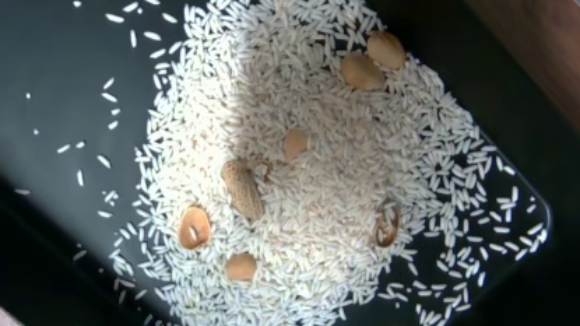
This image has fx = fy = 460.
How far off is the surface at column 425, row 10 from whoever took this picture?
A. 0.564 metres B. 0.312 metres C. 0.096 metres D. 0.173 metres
D. 0.173 metres
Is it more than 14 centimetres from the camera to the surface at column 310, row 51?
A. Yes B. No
A. Yes
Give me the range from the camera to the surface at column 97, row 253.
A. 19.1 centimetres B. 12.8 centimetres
A. 19.1 centimetres
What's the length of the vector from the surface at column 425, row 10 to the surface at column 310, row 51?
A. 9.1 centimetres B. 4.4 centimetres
B. 4.4 centimetres
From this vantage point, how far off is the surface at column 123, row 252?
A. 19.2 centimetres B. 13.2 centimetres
A. 19.2 centimetres
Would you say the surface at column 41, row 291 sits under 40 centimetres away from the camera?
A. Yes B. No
A. Yes
